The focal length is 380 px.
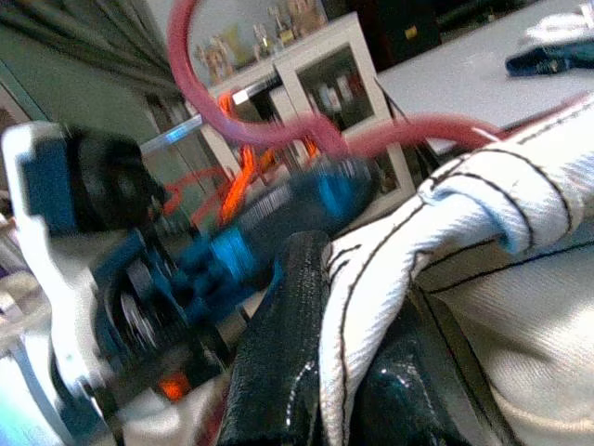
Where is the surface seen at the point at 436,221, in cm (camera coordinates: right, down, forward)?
(2.4, 0.0, 6.3)

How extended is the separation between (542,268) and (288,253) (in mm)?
54

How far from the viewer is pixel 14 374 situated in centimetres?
13.2

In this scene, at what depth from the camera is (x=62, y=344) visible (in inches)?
4.80

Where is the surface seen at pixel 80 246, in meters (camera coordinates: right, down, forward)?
(-0.079, 0.010, 0.136)

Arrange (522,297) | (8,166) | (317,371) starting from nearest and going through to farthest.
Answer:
(317,371), (522,297), (8,166)

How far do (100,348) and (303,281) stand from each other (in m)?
0.09

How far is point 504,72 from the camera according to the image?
0.79 metres

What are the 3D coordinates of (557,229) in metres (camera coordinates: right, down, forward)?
(0.043, 0.002, 0.061)

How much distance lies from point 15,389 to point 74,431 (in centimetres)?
2.7

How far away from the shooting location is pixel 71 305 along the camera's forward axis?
0.412 ft

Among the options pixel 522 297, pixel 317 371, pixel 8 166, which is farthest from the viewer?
pixel 8 166

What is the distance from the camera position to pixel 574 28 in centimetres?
66.0

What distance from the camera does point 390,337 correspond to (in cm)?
6.0

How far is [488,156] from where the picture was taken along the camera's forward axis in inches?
2.47

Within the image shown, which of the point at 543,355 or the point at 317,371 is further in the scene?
the point at 543,355

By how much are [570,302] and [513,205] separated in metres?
0.04

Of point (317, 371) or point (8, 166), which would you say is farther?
point (8, 166)

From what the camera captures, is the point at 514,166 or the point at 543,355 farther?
the point at 543,355

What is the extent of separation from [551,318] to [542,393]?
1.9cm

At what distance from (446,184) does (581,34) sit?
80.0 centimetres

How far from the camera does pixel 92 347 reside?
0.12m

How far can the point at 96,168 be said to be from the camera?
0.14 m
